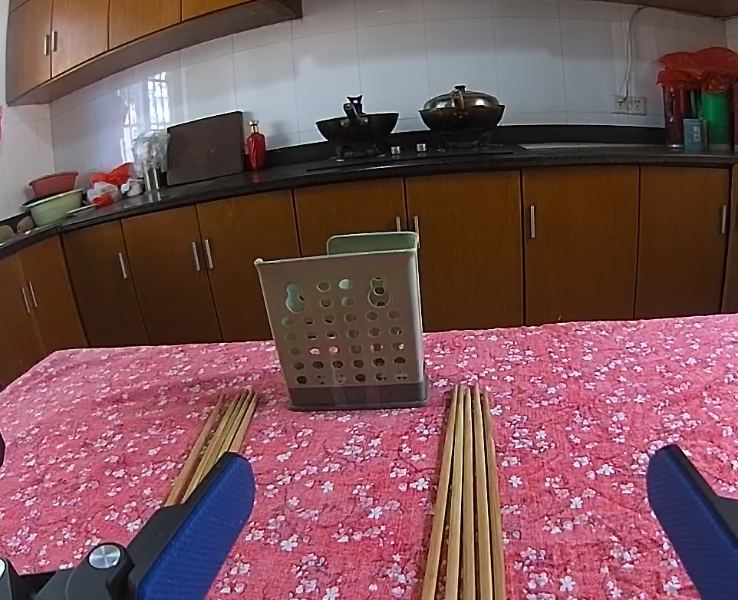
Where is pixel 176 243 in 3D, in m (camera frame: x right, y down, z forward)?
(-0.738, -0.214, 1.694)

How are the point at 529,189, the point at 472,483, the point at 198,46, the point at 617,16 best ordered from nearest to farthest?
the point at 472,483 → the point at 529,189 → the point at 617,16 → the point at 198,46

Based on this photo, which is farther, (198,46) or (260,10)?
(198,46)

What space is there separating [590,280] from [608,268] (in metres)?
0.079

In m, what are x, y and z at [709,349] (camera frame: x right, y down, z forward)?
(0.366, 0.052, 0.414)

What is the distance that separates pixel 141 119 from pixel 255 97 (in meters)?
0.682

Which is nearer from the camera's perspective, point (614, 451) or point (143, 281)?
point (614, 451)

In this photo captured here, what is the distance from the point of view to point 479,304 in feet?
5.282

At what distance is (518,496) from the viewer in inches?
11.12

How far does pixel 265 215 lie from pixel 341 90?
2.512 feet

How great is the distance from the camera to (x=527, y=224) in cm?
148.6

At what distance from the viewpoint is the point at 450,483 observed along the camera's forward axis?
0.305 meters

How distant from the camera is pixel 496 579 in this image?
220 millimetres

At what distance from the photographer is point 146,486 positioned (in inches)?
13.28

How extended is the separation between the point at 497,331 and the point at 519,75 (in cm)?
172.2

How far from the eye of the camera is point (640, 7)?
5.256ft

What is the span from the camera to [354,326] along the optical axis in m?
0.392

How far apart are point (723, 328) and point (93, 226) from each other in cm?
207.7

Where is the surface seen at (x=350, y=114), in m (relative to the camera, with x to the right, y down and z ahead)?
(-0.078, -0.635, 1.548)

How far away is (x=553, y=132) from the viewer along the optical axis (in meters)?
1.879

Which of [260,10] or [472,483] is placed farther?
[260,10]

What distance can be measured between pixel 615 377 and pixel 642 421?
0.240 feet

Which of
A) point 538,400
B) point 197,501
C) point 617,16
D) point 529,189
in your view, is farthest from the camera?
point 617,16
